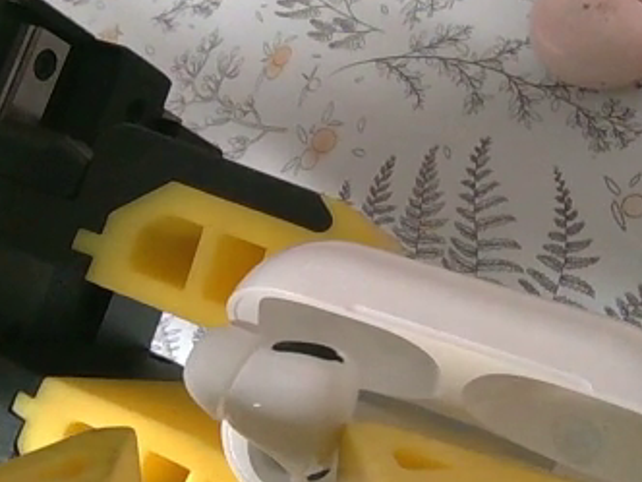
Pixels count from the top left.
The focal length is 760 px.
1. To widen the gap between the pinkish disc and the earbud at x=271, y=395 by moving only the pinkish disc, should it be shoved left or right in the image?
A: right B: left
A
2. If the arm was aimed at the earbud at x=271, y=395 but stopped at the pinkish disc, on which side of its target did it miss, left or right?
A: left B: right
B
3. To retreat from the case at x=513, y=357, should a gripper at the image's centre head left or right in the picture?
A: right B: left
B
